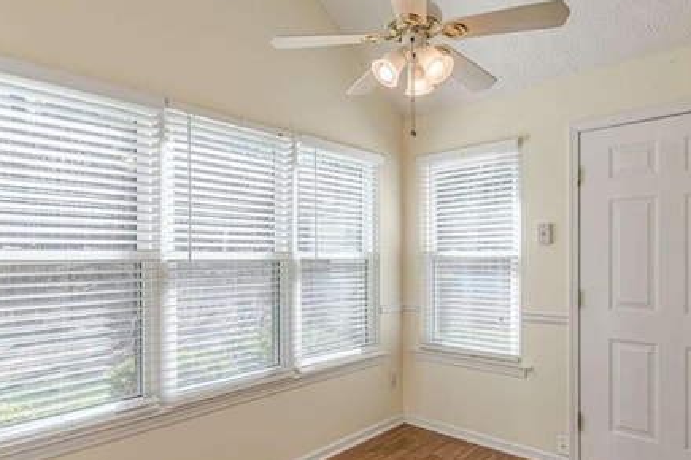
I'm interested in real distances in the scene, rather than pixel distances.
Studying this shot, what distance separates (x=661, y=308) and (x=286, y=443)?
7.59ft

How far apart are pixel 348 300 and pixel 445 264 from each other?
799mm

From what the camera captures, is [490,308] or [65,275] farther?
[490,308]

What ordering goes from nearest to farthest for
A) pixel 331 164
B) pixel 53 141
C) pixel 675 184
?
pixel 53 141 < pixel 675 184 < pixel 331 164

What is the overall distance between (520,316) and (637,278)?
0.75 metres

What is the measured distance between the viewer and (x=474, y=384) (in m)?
3.29

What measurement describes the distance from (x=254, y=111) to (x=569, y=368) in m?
2.46

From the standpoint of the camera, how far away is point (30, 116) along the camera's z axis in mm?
1963

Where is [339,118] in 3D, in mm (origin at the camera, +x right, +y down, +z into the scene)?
(-36, -755, 3273)

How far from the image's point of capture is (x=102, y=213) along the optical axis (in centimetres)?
214

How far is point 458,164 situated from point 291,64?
4.49ft

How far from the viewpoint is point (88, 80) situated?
82.0 inches

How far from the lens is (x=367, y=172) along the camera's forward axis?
352cm

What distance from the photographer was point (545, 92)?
9.98ft

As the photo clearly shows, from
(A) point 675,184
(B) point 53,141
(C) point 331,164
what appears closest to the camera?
(B) point 53,141

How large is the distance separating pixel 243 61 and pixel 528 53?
1.69m

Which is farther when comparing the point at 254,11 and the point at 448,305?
the point at 448,305

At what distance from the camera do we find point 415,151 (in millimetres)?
3732

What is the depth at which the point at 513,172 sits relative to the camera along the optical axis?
125 inches

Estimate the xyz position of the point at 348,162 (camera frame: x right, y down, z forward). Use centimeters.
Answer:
(3, -47, 336)

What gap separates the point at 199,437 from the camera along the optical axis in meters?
2.39

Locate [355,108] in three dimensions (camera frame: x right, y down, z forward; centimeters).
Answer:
(8, -85, 340)

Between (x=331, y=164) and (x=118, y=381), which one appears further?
(x=331, y=164)
